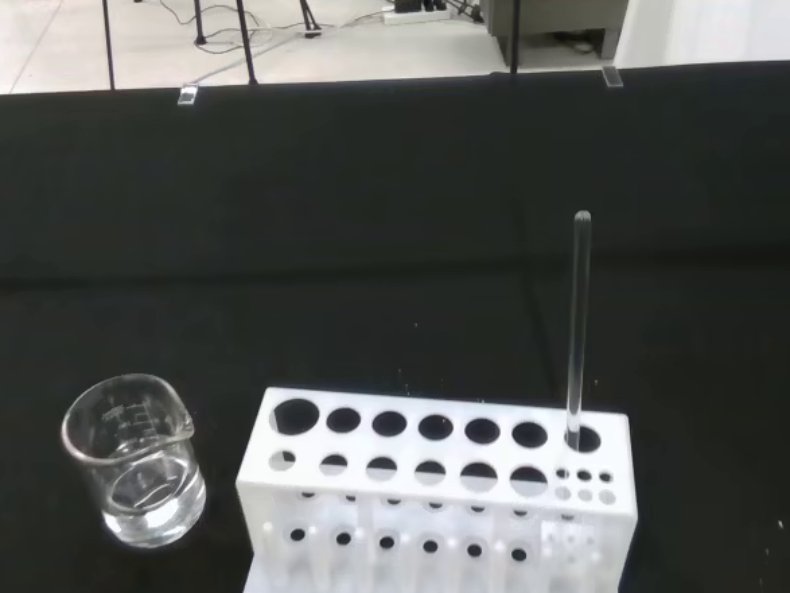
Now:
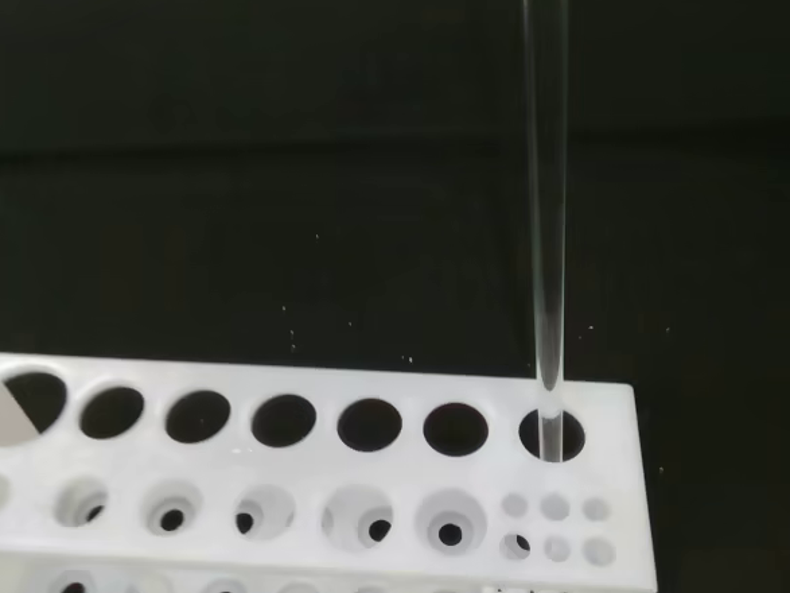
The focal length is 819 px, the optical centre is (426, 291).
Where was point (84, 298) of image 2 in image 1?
[280, 363]
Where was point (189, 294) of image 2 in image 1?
[345, 362]
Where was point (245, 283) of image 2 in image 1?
[381, 356]
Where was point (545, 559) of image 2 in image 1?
[579, 500]
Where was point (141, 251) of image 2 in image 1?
[313, 334]
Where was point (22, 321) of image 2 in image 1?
[243, 377]
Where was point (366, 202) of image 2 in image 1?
[456, 305]
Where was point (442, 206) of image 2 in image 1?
[506, 309]
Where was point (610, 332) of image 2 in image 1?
[617, 393]
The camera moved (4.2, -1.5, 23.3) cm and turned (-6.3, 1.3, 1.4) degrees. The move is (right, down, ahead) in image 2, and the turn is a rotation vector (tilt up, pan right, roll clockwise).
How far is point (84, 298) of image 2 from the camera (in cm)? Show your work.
Same point in image 1: (280, 363)
Lens distortion: small
Without the rotation = (280, 363) rotated by (6.3, -1.3, -1.4) degrees = (262, 277)
Disparity in x = 262 - 84 = 178 px
Pixels from centre = 262 - 426 = -164 px
Depth = (focal length · move right - pixels from centre · move ahead) / disparity = (819 · 4.2 - (-164) · 23.3) / 178 = (3439.8 - (-3821.2)) / 178 = 7261 / 178 = 40.8 cm
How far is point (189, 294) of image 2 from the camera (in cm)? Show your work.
Same point in image 1: (345, 362)
Lens distortion: small
Without the rotation = (345, 362) rotated by (6.3, -1.3, -1.4) degrees = (327, 274)
Disparity in x = 327 - 189 = 138 px
Pixels from centre = 327 - 426 = -99 px
Depth = (focal length · move right - pixels from centre · move ahead) / disparity = (819 · 4.2 - (-99) · 23.3) / 138 = (3439.8 - (-2306.7)) / 138 = 5746.5 / 138 = 41.6 cm
